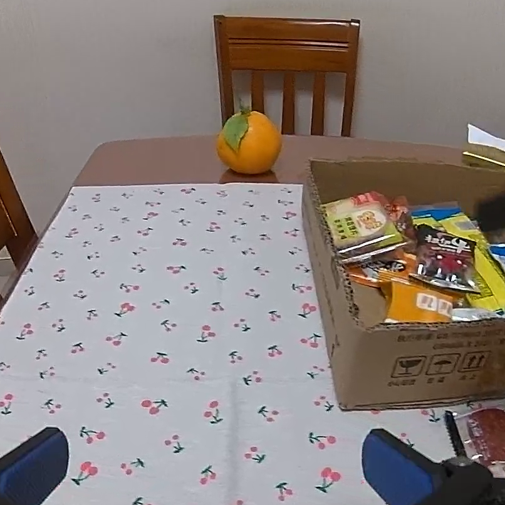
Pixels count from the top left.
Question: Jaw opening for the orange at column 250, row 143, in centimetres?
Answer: 7.3

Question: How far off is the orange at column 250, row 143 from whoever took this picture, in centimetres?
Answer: 52.2

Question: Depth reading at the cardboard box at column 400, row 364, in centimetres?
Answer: 26.5

